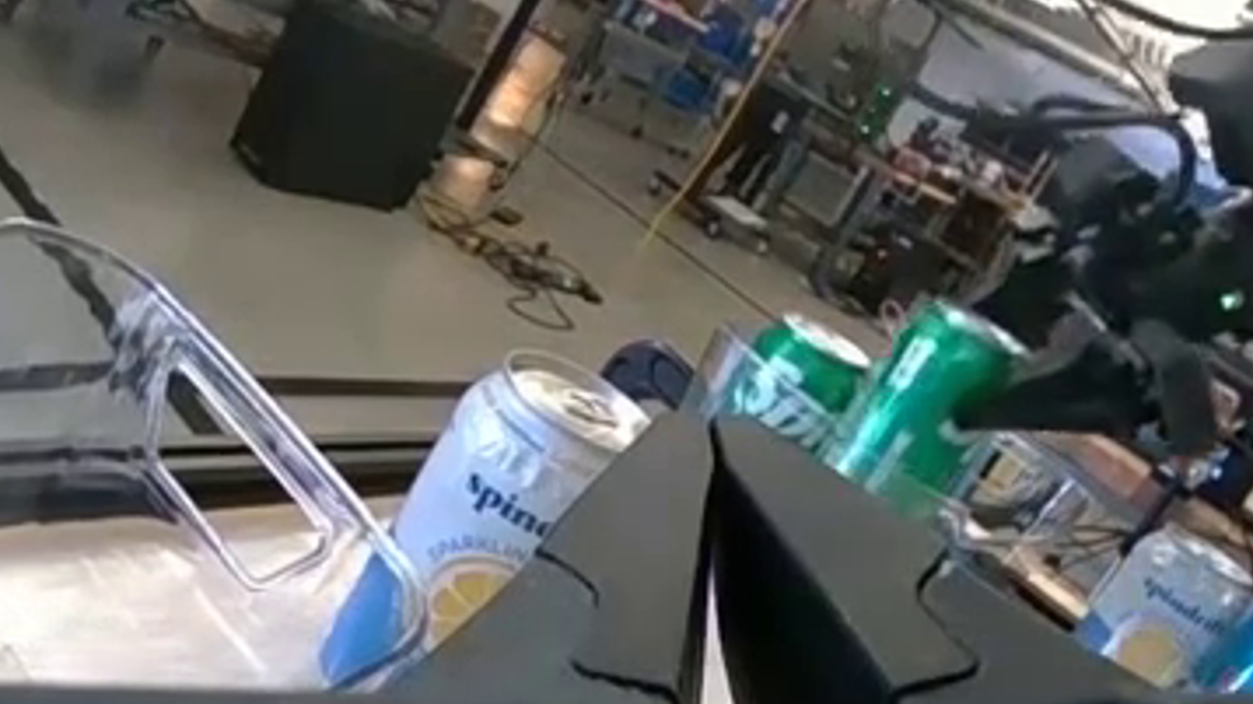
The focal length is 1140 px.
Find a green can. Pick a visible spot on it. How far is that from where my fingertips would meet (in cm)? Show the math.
Where the fingertips would meet: at (724, 468), depth ≈ 11.0 cm
Green can: at (904, 453), depth ≈ 54.5 cm
Ahead = object depth - fingertip depth = 54.5 - 11.0 = 43.5 cm
Right of the fingertips ≈ 12.7 cm
Down from the fingertips ≈ 6.9 cm
Straight-line distance = sqrt(ahead^2 + right^2 + down^2) = sqrt(43.5^2 + 12.7^2 + 6.9^2) = 45.8 cm
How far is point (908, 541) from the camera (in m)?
0.077
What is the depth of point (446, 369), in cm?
302.9
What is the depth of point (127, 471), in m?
0.325
